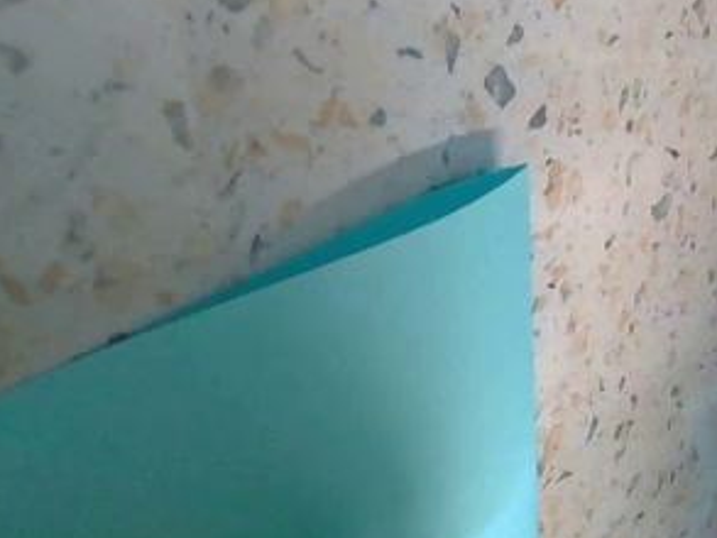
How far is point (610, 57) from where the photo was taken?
0.10 metres

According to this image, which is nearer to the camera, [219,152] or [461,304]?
[219,152]

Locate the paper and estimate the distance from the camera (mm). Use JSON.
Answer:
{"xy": [155, 490], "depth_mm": 75}

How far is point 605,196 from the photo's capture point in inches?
4.34

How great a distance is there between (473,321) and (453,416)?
0.01 metres

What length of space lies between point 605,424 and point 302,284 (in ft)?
0.21

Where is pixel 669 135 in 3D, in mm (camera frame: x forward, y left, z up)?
(117, -39, 17)

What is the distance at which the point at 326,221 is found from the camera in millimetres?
80

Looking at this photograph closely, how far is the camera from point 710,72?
0.395ft

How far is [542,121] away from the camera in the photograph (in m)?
0.10

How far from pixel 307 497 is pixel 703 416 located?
0.09m

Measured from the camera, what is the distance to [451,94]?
0.285 ft

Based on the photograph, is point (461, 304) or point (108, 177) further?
point (461, 304)

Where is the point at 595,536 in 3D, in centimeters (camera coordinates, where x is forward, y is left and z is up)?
(13.4, -3.4, -3.9)

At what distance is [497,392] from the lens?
10.2 centimetres

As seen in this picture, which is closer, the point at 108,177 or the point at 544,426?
the point at 108,177

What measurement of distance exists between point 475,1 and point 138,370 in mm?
44

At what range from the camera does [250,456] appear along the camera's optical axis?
0.263 feet
